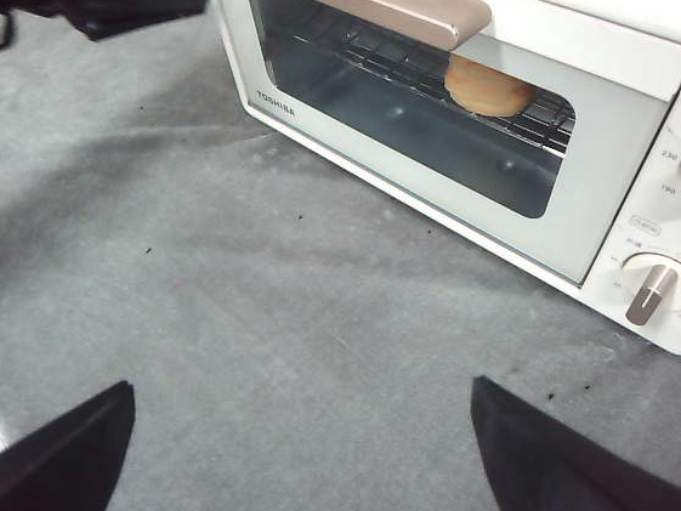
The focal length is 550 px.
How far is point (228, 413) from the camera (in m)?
0.352
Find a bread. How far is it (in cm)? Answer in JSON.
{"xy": [482, 90], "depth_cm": 32.1}
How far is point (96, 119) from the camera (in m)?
0.540
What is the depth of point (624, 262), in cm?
27.9
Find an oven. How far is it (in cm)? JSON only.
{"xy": [321, 81], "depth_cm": 48.0}
